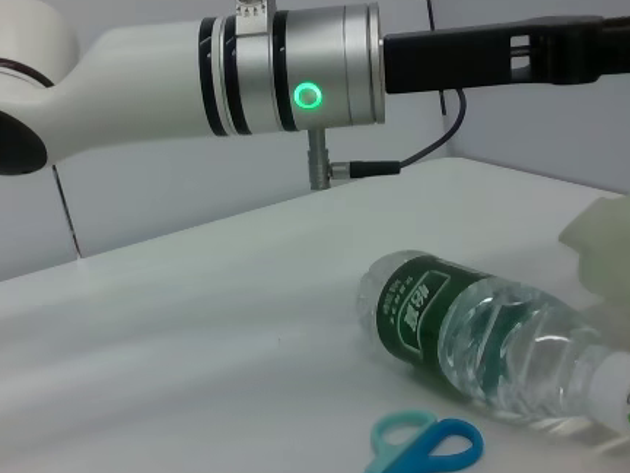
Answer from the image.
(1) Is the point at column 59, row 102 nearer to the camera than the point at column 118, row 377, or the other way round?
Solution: The point at column 59, row 102 is nearer.
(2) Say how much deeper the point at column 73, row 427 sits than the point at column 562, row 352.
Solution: The point at column 73, row 427 is farther by 11 cm.
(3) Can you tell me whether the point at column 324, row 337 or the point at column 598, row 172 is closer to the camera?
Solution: The point at column 324, row 337 is the nearer one.
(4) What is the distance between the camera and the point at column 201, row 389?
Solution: 51 cm.
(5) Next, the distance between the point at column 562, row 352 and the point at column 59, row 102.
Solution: ~26 cm
